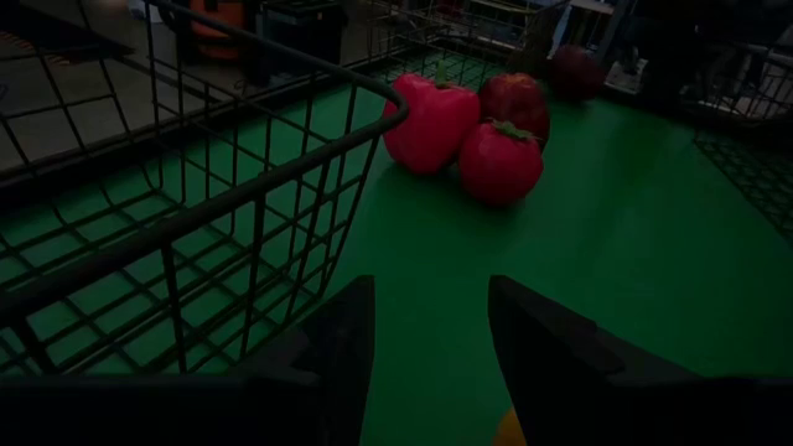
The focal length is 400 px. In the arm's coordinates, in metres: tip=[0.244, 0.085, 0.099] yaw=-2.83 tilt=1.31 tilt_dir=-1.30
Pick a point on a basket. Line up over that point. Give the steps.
Basket: at (175, 224)
Spot straight below the gripper: below the image
Gap right in the image ≈ -0.062 m
Gap up in the image ≈ -0.010 m (as if seen from straight overhead; perspective puts the point's pixel above the landing spot)
Image right, in the arm's axes = (cos(yaw), sin(yaw)) = (cos(-2.83), sin(-2.83)) = (-0.952, -0.307)
Image up, in the arm's axes = (-sin(yaw), cos(yaw)) = (0.307, -0.952)
Move = gap right × image right + gap up × image up = -0.062 × (-0.952, -0.307) + (-0.010) × (0.307, -0.952) = (0.056, 0.029) m
New position = tip + move = (0.244, 0.085) + (0.056, 0.029) = (0.300, 0.114) m
Length of the move = √(0.056² + 0.029²) = 0.063 m
Lined up before the move (within 0.02 m)? 0.063 ≥ 0.02, so no
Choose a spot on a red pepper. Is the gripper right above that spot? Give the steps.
Red pepper: at (425, 141)
Spot straight below the gripper: below the image
Gap right in the image ≈ 0.017 m
Gap up in the image ≈ 0.223 m
Image right, in the arm's axes = (cos(yaw), sin(yaw)) = (cos(-2.83), sin(-2.83)) = (-0.952, -0.307)
Image up, in the arm's axes = (-sin(yaw), cos(yaw)) = (0.307, -0.952)
Move = gap right × image right + gap up × image up = 0.017 × (-0.952, -0.307) + 0.223 × (0.307, -0.952) = (0.052, -0.218) m
New position = tip + move = (0.244, 0.085) + (0.052, -0.218) = (0.296, -0.133) m
Length of the move = √(0.052² + (-0.218)²) = 0.224 m
Lined up (within 0.02 m)? 0.224 ≥ 0.02, so no
